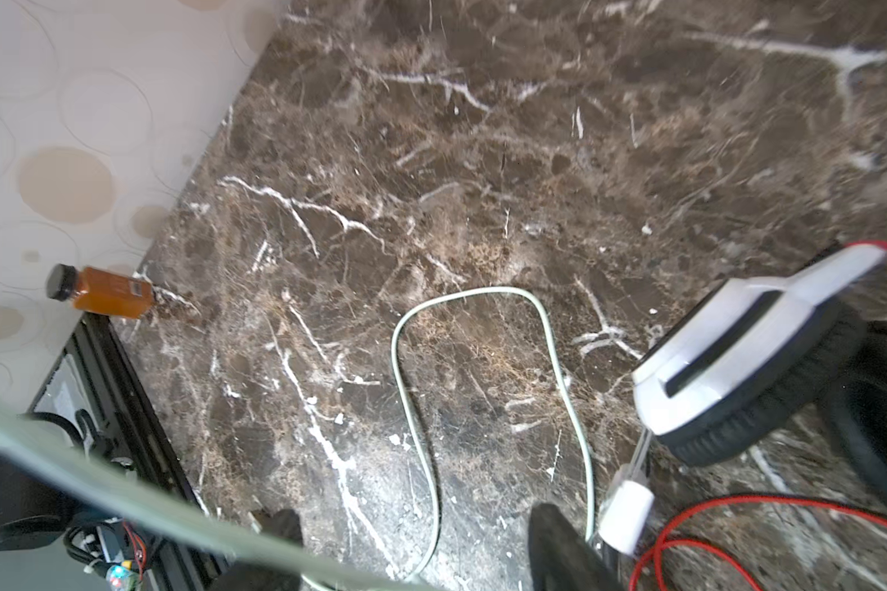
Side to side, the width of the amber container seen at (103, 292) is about 5.3 cm.
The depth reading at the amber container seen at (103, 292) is 49.0 cm.
